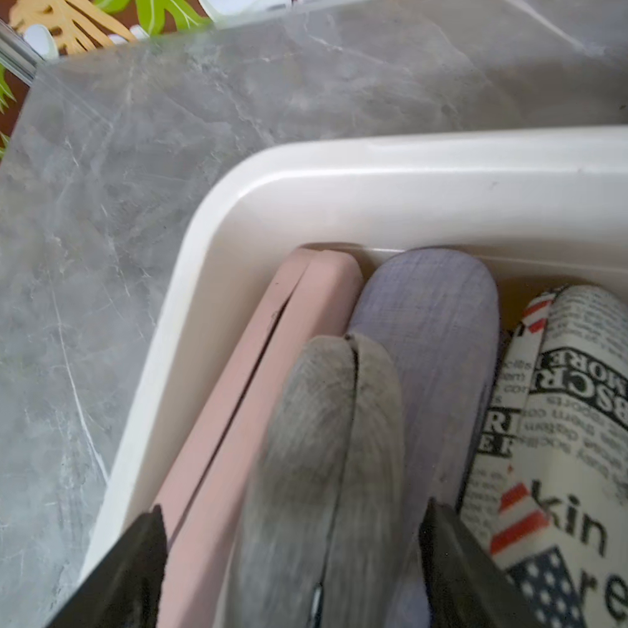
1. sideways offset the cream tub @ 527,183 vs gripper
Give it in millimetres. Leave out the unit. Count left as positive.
-70
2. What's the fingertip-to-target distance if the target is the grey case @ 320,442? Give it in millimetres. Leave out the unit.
21
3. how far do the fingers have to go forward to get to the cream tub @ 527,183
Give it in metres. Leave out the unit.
0.059
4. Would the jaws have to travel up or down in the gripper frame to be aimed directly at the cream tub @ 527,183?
up
